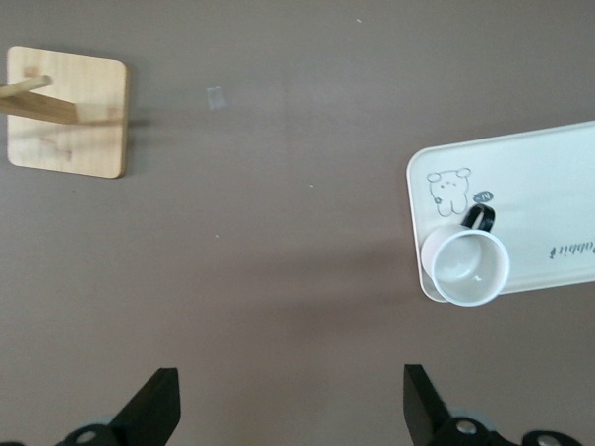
In the unaltered camera image, is the cup to the right or left of the gripper?
Answer:
Right.
Is the cup inside a full-height crop that spans from the image's left edge to the gripper?
Answer:
No.
A puck slides from the black loop handle horizontally toward the left border of the image. Will it go over the image's central vertical line?
Answer:
Yes.
